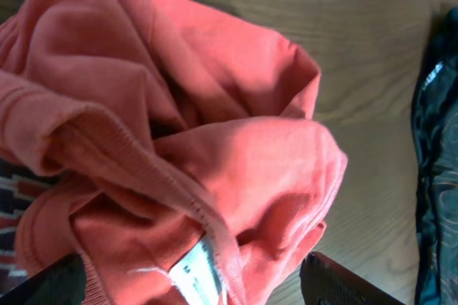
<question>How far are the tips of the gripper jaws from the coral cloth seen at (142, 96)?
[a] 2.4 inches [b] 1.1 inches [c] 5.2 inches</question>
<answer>[a]</answer>
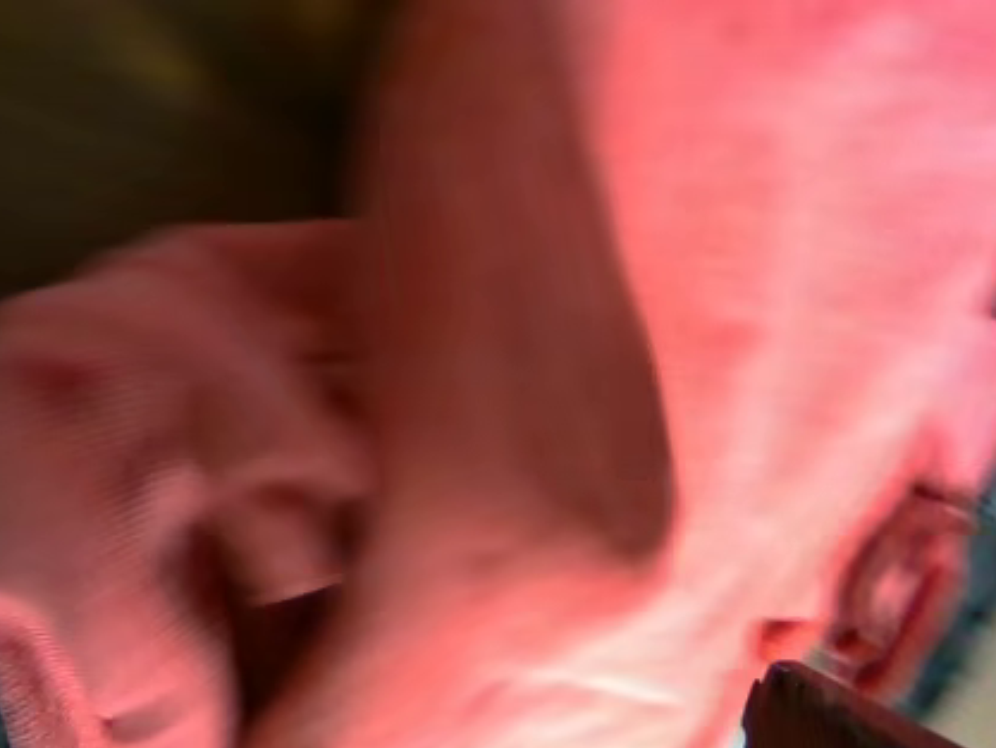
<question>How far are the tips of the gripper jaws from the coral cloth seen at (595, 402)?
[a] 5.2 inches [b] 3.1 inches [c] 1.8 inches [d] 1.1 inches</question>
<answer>[c]</answer>
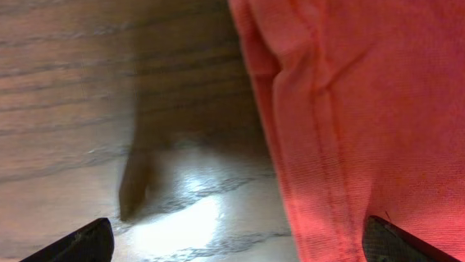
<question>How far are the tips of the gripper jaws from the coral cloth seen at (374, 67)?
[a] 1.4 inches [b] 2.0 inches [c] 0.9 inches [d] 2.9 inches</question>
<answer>[d]</answer>
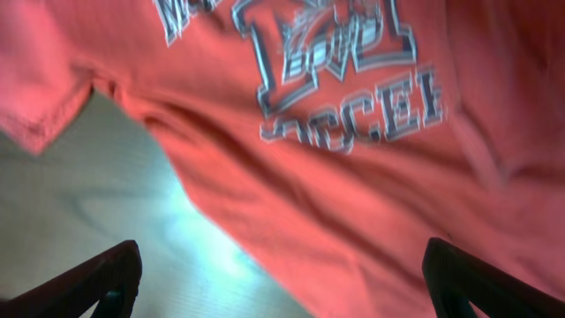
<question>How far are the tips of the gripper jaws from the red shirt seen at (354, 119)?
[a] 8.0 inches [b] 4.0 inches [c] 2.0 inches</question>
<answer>[a]</answer>
